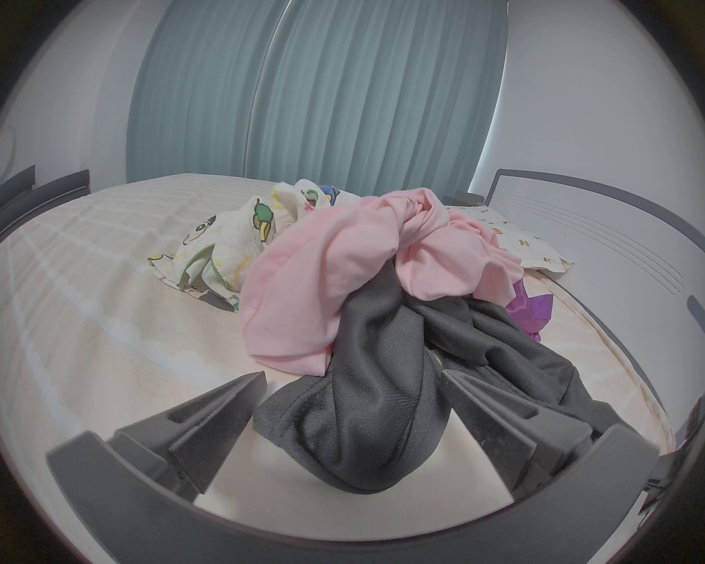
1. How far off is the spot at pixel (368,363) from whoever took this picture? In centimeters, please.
Around 9.0 cm.
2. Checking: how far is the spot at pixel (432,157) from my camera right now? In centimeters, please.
It's 117.5 cm away.
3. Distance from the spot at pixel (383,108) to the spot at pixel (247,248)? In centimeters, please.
It's about 147.0 cm.
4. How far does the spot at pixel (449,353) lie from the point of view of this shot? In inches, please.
Roughly 5.0 in.
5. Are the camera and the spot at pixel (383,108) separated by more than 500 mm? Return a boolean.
True
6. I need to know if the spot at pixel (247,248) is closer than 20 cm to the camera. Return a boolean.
True
